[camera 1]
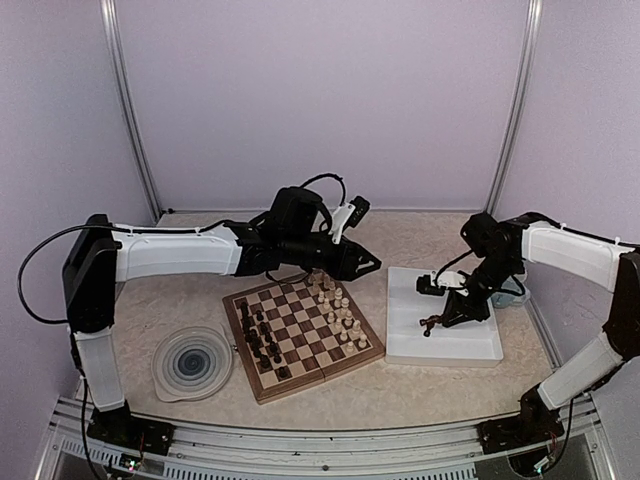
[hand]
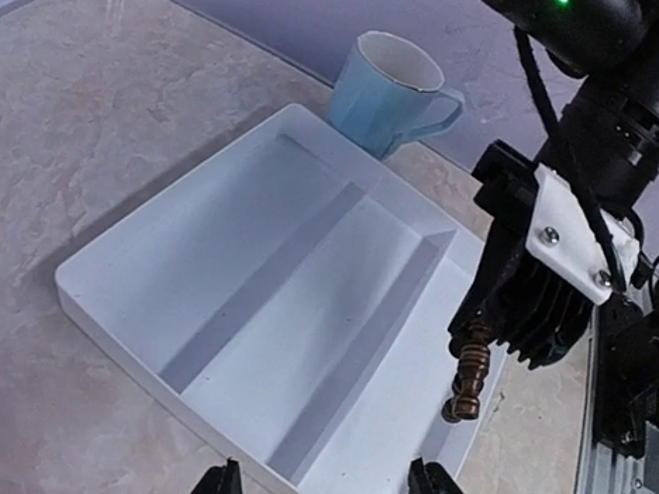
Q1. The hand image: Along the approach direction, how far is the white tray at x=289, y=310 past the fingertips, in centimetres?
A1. Around 22.6 centimeters forward.

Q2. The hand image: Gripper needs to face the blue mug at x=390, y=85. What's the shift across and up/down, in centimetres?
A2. That's 5.7 centimeters to the right and 3.2 centimeters up.

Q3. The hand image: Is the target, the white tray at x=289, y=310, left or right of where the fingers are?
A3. Looks like left.

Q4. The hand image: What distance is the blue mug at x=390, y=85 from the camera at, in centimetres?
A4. About 37.2 centimeters from the camera.

